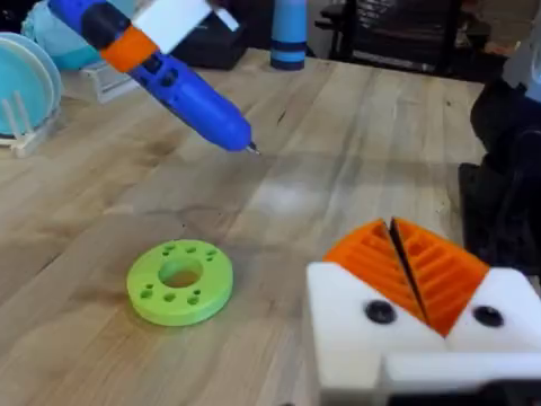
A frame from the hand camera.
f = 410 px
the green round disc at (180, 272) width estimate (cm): 9
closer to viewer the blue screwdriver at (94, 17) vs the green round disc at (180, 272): blue screwdriver
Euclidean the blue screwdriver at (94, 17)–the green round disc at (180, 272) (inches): 9
